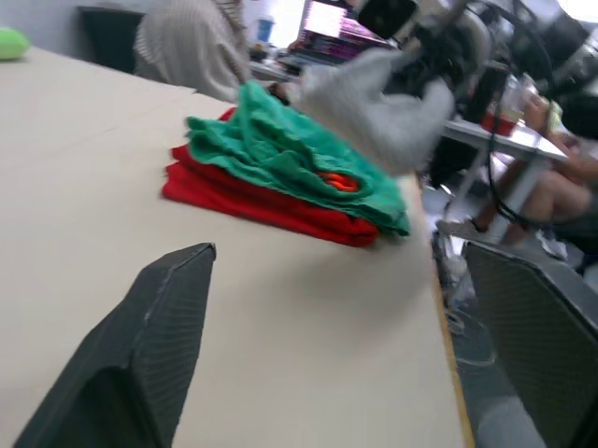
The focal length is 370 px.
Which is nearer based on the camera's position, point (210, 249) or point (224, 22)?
point (210, 249)

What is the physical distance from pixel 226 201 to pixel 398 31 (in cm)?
19.7

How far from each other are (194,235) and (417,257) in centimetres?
19.4

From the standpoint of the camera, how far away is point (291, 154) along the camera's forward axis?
337 mm

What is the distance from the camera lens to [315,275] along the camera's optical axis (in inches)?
10.83

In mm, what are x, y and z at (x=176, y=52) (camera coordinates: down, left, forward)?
(-425, 307, 910)

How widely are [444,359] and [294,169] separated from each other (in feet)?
0.648

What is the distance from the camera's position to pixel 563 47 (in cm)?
31.5

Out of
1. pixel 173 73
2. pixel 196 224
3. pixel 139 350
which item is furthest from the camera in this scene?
pixel 173 73

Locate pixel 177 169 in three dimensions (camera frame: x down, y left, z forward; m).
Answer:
(-0.052, 0.118, 0.354)

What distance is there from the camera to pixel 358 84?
0.217m

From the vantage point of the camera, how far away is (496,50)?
0.306 metres

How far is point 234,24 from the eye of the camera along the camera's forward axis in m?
0.985

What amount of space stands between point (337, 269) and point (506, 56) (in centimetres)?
23.3

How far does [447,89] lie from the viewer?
25.3cm

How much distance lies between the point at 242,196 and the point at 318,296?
12.9 centimetres

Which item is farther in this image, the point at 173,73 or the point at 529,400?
the point at 173,73

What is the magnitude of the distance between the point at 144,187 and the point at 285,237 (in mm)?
134

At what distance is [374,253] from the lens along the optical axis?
32.1 cm

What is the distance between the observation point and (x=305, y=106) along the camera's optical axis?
0.217 m

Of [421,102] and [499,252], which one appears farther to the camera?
[421,102]

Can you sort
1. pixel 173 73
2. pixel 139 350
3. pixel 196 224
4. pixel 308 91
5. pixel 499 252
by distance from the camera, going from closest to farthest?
pixel 139 350
pixel 499 252
pixel 308 91
pixel 196 224
pixel 173 73

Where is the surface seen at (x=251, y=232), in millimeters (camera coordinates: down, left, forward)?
(8, 39, 303)
